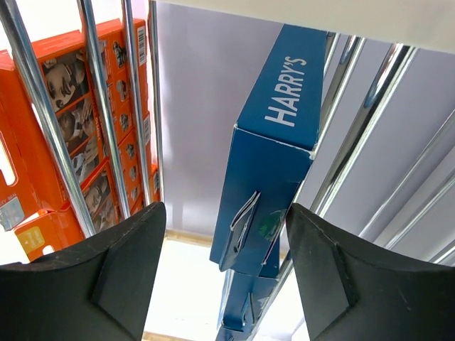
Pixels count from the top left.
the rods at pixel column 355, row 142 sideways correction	right by 63 mm
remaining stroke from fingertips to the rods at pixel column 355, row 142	11 mm
